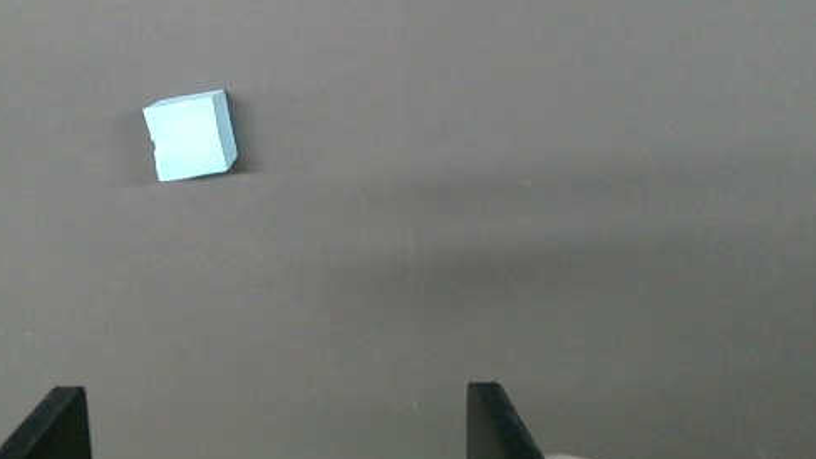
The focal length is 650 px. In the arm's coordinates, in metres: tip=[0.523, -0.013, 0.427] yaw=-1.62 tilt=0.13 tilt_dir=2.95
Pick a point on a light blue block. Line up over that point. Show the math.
Light blue block: at (191, 133)
Spot straight below the gripper: (319, 145)
Gap right in the image ≈ -0.103 m
Gap up in the image ≈ 0.021 m
Image right, in the arm's axes = (cos(yaw), sin(yaw)) = (cos(-1.62), sin(-1.62)) = (-0.049, -0.999)
Image up, in the arm's axes = (-sin(yaw), cos(yaw)) = (0.999, -0.049)
Move = gap right × image right + gap up × image up = -0.103 × (-0.049, -0.999) + 0.021 × (0.999, -0.049) = (0.026, 0.102) m
New position = tip + move = (0.523, -0.013) + (0.026, 0.102) = (0.549, 0.089) m
Distance to move = √(0.026² + 0.102²) = 0.105 m
Lined up before the move (within 0.02 m)? 0.105 ≥ 0.02, so no
